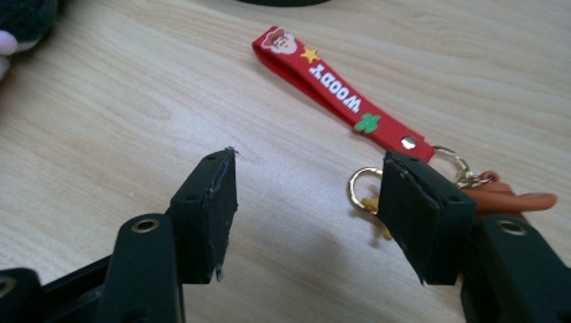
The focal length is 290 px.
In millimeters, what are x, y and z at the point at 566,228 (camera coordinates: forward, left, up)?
(141, -136, -32)

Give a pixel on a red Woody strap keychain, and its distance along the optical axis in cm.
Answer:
(340, 94), 15.1 cm

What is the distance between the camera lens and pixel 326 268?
0.390ft

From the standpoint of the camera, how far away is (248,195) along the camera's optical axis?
129 mm

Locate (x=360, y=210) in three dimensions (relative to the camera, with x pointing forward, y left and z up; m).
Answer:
(0.132, -0.034, -0.022)

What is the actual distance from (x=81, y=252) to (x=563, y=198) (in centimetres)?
22.4

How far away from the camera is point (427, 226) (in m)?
0.075

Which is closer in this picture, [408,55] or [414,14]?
[408,55]

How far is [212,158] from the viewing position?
9.7 centimetres

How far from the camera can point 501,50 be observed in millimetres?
197

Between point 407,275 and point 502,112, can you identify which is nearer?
point 407,275

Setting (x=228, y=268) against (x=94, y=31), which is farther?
(x=94, y=31)

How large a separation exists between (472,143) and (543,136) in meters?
0.048

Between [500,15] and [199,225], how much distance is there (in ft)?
0.864

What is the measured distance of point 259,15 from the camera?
0.183 metres

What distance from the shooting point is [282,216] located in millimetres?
126

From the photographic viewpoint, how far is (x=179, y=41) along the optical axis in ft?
0.543
